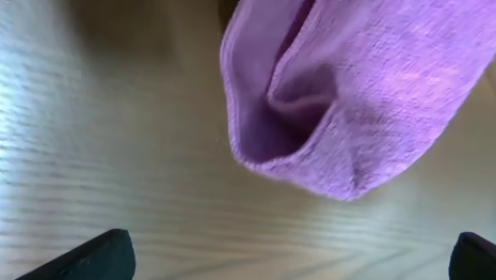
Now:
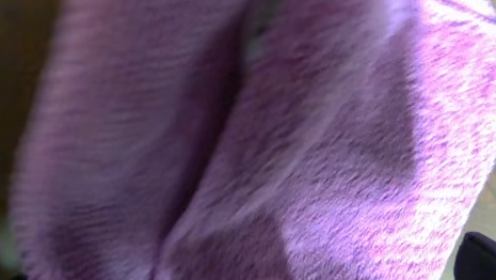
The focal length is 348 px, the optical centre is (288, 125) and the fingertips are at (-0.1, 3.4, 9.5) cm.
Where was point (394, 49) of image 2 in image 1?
out of view
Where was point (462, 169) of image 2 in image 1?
[465, 54]
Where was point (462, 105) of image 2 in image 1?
[472, 7]
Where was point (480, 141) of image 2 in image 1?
[484, 36]
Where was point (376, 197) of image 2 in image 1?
[399, 65]
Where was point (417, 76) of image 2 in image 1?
out of view
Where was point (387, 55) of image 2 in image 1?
out of view
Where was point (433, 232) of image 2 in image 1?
[439, 98]
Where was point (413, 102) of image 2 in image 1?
[434, 2]
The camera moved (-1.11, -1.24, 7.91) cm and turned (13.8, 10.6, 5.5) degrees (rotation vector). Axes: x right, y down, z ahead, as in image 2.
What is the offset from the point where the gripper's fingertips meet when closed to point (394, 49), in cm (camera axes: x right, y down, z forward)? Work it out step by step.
Same point in image 1: out of view, so can't triangulate
Depth by eye ≈ 10.4 cm
Right of the camera = (x - centre x) · depth / focal length = (394 - 288) · 10.4 / 348 = 3.2 cm
Down from the camera = (y - centre y) · depth / focal length = (49 - 125) · 10.4 / 348 = -2.3 cm
From the fingertips = (right, down, depth) - fingertips = (3.2, -2.3, 10.4) - (-0.1, 3.4, 9.5) = (3.3, -5.7, 0.9) cm
Between the fingers? no
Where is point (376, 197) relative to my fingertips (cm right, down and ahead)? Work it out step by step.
Same point in image 1: (399, 65)
Lens distortion: small
Without the rotation = (399, 65) rotated by (-13.8, -10.6, -5.5) degrees = (328, 143)
Shift in y = 143 - 197 = -54 px
Pixels from centre = 143 - 125 = 18 px
Depth = (focal length · move down - pixels from centre · move ahead) / shift = (348 · (-1.24) - 18 · 7.91) / (-54) = (-431.52 - 142.38) / (-54) = -573.9 / (-54) = 10.6 cm
Right of the camera = (x - centre x) · depth / focal length = (376 - 288) · 10.6 / 348 = 2.7 cm
Down from the camera = (y - centre y) · depth / focal length = (197 - 125) · 10.6 / 348 = 2.2 cm
From the fingertips = (right, down, depth) - fingertips = (2.7, 2.2, 10.6) - (-0.1, 3.4, 9.5) = (2.8, -1.2, 1.1) cm
Between the fingers? maybe
